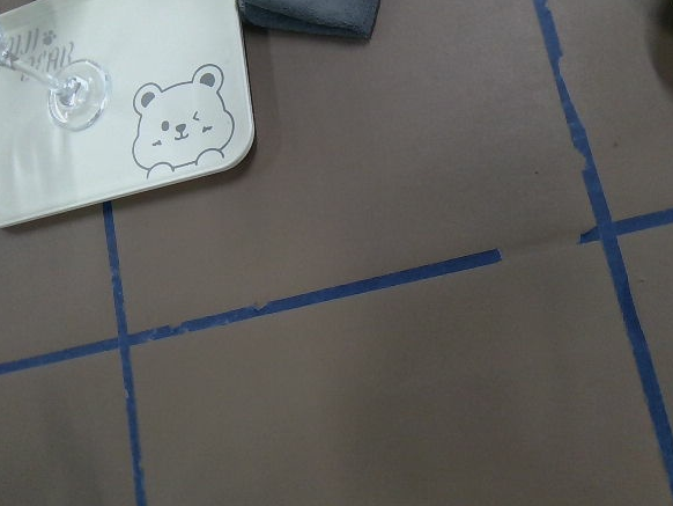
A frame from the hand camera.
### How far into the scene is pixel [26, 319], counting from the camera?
Roughly 0.504 m from the viewpoint.

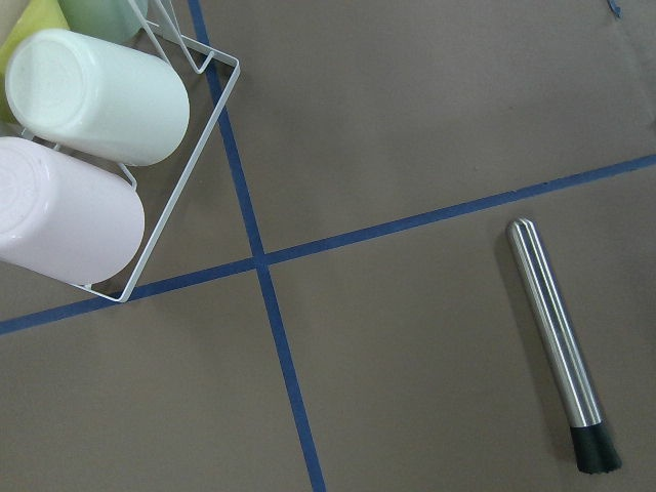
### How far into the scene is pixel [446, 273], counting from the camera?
Roughly 0.408 m from the viewpoint.

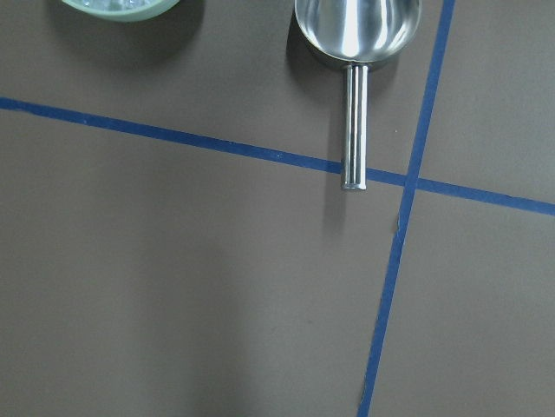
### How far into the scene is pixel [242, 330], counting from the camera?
Roughly 0.354 m from the viewpoint.

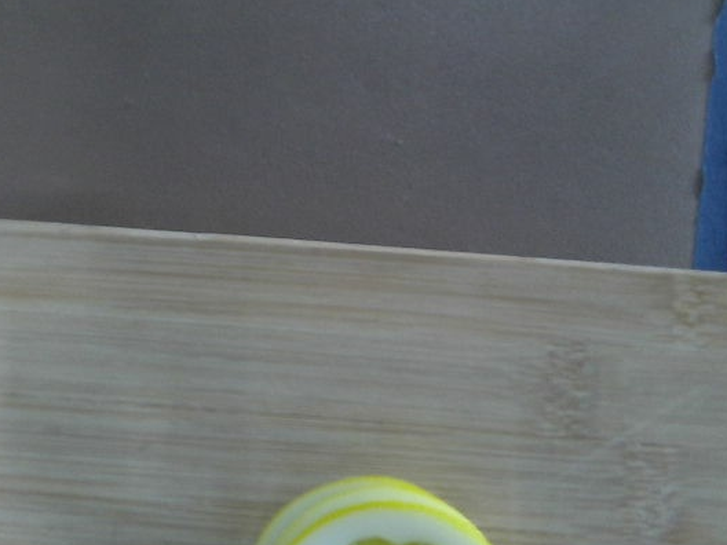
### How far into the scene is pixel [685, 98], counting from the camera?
Roughly 0.181 m from the viewpoint.

